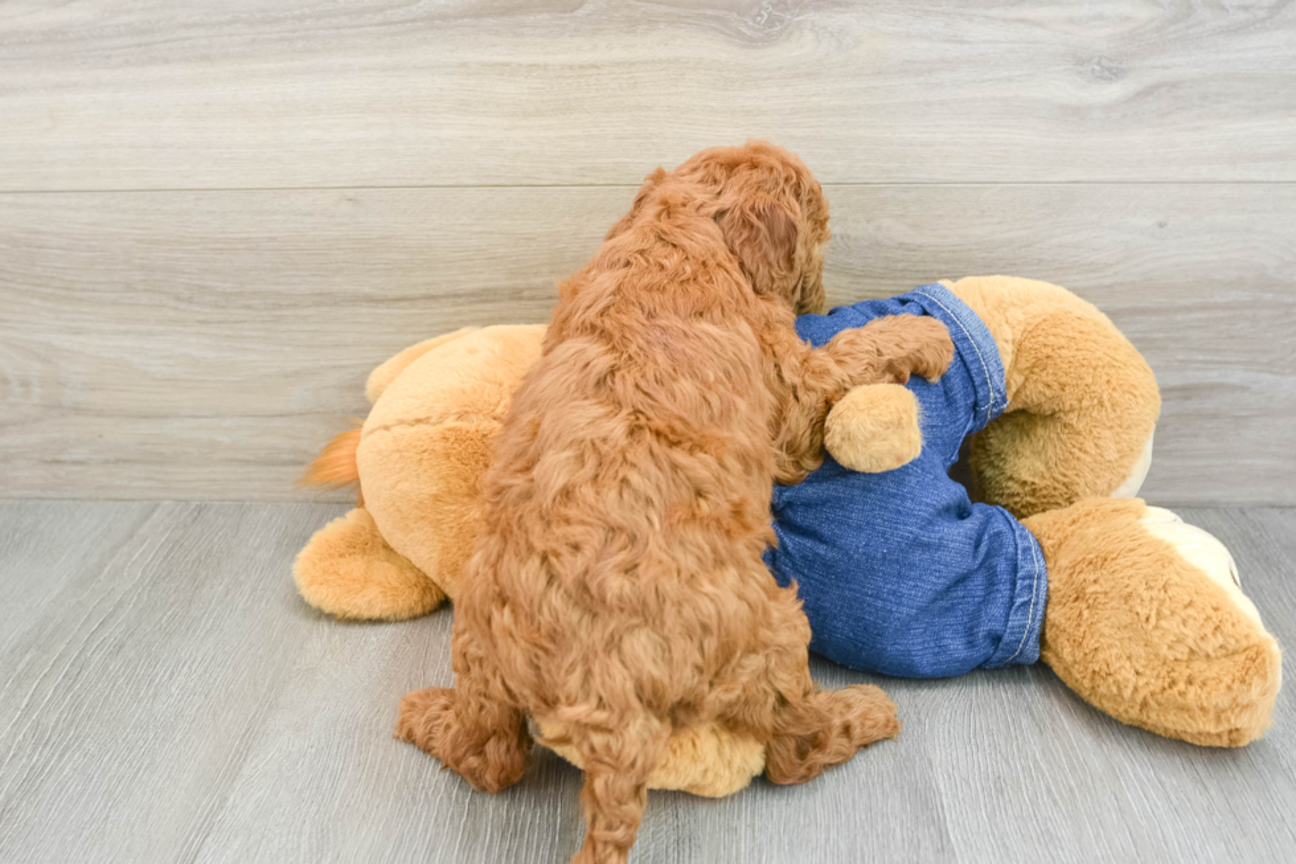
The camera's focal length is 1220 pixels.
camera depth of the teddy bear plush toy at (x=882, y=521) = 556 mm.
